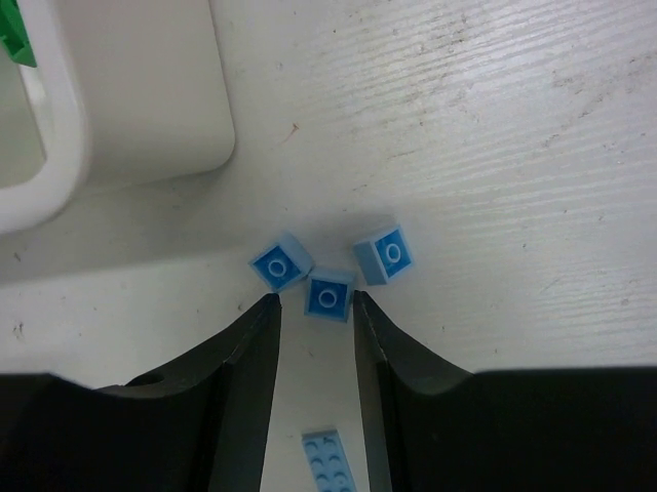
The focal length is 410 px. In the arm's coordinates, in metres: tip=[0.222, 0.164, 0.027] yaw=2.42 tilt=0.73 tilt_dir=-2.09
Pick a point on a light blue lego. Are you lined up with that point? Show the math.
Light blue lego: at (283, 263)
Spot straight below the gripper: (316, 301)
Error right in the image ≈ -0.010 m
Error up in the image ≈ 0.015 m
Image right, in the arm's axes = (cos(yaw), sin(yaw)) = (cos(2.42), sin(2.42)) = (-0.751, 0.661)
Image up, in the arm's axes = (-sin(yaw), cos(yaw)) = (-0.661, -0.751)
Move = error right × image right + error up × image up = -0.010 × (-0.751, 0.661) + 0.015 × (-0.661, -0.751) = (-0.002, -0.018) m
Target = tip + move = (0.222, 0.164) + (-0.002, -0.018) = (0.220, 0.146) m
Length of the move = √((-0.002)² + (-0.018)²) = 0.018 m
Lined up (within 0.02 m)? 0.018 < 0.02, so yes
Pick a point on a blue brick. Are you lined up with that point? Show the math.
Blue brick: at (384, 256)
Spot straight below the gripper: (316, 301)
Error right in the image ≈ 0.025 m
Error up in the image ≈ 0.018 m
Image right, in the arm's axes = (cos(yaw), sin(yaw)) = (cos(2.42), sin(2.42)) = (-0.751, 0.661)
Image up, in the arm's axes = (-sin(yaw), cos(yaw)) = (-0.661, -0.751)
Move = error right × image right + error up × image up = 0.025 × (-0.751, 0.661) + 0.018 × (-0.661, -0.751) = (-0.031, 0.003) m
Target = tip + move = (0.222, 0.164) + (-0.031, 0.003) = (0.191, 0.167) m
Length of the move = √((-0.031)² + 0.003²) = 0.031 m
Lined up (within 0.02 m)? 0.031 ≥ 0.02, so no
